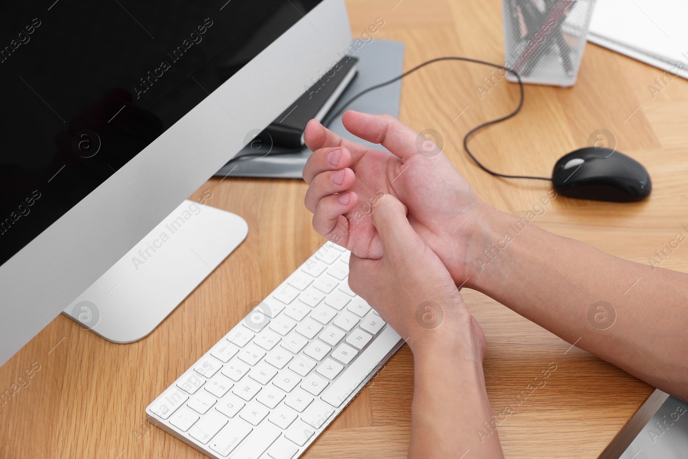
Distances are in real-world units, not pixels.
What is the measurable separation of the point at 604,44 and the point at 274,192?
2.25 feet

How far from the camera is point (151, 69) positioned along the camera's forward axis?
1.80 ft

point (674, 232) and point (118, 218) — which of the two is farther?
point (674, 232)

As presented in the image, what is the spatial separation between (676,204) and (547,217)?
7.0 inches

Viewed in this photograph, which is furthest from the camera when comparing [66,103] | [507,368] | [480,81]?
[480,81]

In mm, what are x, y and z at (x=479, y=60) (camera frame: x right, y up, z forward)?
(253, 314, 994)

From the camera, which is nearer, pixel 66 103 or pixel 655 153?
pixel 66 103

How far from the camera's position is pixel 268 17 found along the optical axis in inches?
26.1

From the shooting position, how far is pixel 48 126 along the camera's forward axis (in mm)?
475

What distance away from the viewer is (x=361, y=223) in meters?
0.67

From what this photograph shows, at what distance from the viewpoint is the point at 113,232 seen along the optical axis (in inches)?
21.9

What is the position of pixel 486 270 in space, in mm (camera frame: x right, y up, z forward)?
(174, -50, 649)

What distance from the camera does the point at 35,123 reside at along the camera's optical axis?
47 centimetres

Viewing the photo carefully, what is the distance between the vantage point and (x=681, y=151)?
82 cm

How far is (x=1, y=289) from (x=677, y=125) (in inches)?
37.3

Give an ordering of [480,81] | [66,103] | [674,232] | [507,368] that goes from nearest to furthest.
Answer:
[66,103] < [507,368] < [674,232] < [480,81]

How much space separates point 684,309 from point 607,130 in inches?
14.5

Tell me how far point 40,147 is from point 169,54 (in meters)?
0.17

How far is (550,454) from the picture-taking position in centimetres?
51

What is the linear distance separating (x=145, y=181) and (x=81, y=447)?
0.28m

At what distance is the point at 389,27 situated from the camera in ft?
3.58

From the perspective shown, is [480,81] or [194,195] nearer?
[194,195]

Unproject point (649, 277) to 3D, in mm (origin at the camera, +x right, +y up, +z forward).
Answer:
(346, -54, 602)
